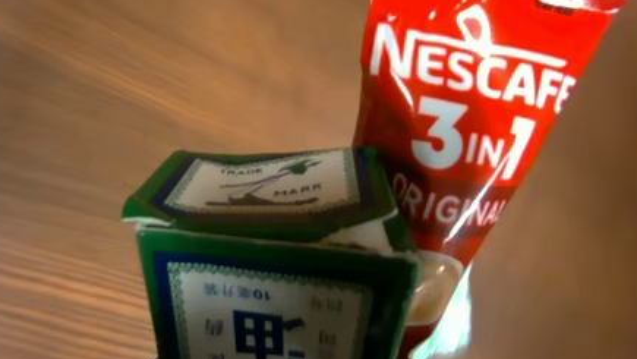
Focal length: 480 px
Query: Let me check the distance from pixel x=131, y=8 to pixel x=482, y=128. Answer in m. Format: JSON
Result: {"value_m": 0.309}
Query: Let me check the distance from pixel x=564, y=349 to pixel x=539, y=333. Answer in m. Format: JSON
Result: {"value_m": 0.070}
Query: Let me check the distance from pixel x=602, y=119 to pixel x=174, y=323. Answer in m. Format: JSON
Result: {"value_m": 0.675}
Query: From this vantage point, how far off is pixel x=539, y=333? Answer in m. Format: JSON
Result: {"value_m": 0.627}
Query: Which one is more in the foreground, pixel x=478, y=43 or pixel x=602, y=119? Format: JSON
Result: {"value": "pixel x=478, y=43"}
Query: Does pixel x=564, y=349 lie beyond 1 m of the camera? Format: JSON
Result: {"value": false}
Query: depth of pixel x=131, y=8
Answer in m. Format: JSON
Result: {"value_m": 0.320}
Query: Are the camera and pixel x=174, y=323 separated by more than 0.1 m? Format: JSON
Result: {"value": false}
